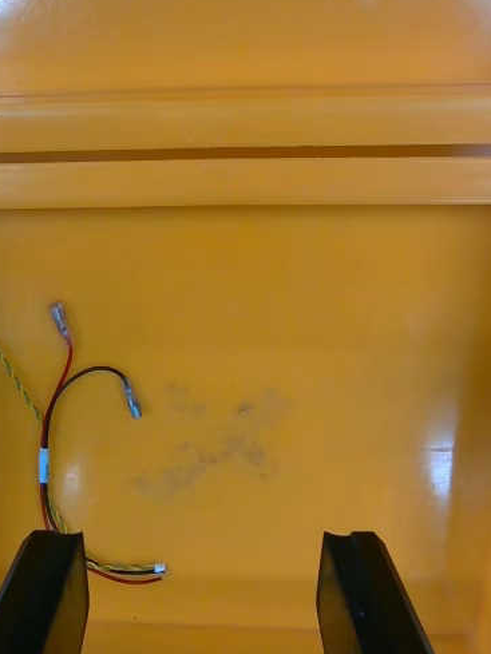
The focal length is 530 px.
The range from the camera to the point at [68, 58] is 20.6 cm.
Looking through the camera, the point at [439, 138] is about 16.1 cm away.
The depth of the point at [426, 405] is 27.4 cm.
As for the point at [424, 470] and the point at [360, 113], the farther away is the point at [424, 470].
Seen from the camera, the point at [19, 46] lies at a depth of 20.3 cm.
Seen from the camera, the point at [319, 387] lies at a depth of 26.9 cm.
